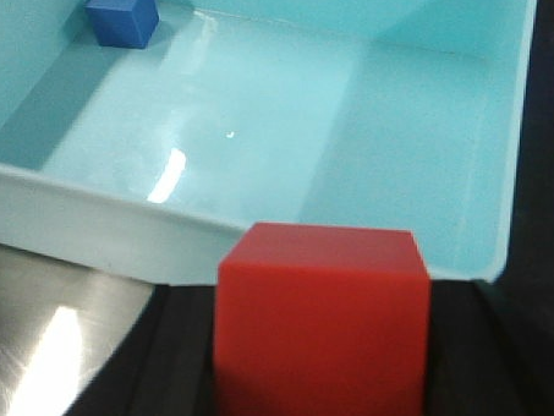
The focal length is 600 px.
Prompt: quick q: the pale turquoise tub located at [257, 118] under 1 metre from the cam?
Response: yes

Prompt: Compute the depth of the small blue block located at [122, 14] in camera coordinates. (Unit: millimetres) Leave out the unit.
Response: 415

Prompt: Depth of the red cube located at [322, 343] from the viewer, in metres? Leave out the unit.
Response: 0.095

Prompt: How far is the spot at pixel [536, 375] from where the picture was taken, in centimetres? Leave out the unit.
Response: 8.0

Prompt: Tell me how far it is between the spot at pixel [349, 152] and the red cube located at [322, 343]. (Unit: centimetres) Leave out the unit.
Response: 28.6

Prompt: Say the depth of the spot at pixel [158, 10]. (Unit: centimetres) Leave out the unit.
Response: 46.1

